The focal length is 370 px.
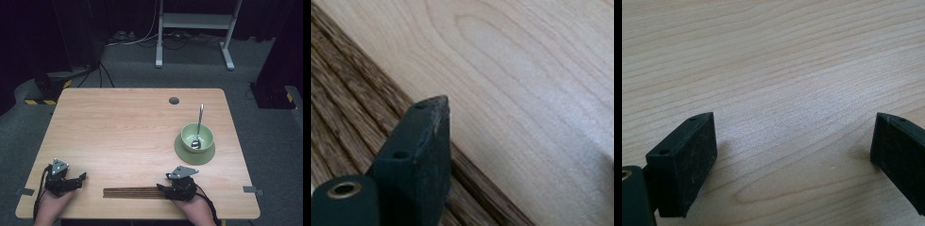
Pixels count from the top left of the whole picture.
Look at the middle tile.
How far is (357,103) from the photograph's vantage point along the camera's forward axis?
13.4cm

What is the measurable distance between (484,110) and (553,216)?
1.64 inches

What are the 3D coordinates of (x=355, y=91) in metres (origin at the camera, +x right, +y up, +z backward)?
(-0.038, 0.008, -0.137)

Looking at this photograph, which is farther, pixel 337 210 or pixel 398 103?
pixel 398 103

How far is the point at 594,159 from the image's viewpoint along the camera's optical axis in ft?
0.353

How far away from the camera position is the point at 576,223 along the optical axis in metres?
0.100

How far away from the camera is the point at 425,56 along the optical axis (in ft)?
0.463

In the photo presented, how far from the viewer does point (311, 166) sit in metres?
0.125

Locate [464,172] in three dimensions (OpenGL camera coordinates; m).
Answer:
(0.001, -0.018, -0.113)

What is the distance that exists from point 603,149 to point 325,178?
87mm

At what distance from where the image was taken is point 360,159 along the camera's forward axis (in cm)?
12.2

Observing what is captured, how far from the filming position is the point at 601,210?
10.0 cm

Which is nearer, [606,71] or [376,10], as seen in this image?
[606,71]

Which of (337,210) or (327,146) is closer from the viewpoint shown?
(337,210)

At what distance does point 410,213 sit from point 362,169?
0.053m

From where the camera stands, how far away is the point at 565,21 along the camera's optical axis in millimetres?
137

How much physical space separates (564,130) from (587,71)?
25mm

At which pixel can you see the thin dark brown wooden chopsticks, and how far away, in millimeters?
(327, 101), 138 millimeters
